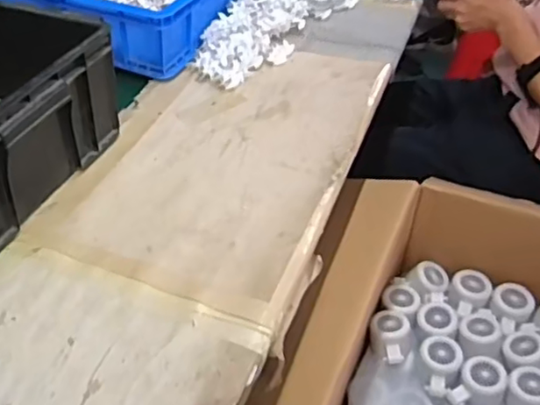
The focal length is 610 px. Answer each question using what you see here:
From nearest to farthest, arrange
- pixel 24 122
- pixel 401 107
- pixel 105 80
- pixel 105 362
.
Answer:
pixel 105 362, pixel 24 122, pixel 105 80, pixel 401 107

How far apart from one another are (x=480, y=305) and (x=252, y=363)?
1.738 ft

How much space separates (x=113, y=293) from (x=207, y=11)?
0.608 meters

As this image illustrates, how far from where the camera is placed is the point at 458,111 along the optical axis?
1245mm

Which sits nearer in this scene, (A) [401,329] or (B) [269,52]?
(A) [401,329]

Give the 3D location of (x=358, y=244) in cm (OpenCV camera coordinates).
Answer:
(12.3, 5.9, 90.7)

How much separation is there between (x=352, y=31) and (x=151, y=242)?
25.07 inches

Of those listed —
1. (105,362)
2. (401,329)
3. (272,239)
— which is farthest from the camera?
(401,329)

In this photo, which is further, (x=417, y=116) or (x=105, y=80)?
(x=417, y=116)

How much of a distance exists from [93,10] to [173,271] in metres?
0.507

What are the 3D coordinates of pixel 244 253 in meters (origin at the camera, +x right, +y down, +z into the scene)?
(-0.031, 0.058, 0.706)

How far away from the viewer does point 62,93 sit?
0.690m

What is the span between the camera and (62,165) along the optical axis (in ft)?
2.515

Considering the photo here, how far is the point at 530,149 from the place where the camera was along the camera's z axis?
1107 millimetres

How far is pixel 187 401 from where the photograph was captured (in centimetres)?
55.9

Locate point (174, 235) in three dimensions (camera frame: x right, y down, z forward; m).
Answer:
(-0.115, 0.039, 0.721)

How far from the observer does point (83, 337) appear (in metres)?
0.600

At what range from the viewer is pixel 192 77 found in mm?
994

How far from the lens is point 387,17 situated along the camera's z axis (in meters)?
1.188

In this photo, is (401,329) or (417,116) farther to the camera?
(417,116)

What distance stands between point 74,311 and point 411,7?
93.6 cm

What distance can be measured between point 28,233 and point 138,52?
39.7 centimetres

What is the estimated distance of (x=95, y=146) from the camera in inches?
31.93
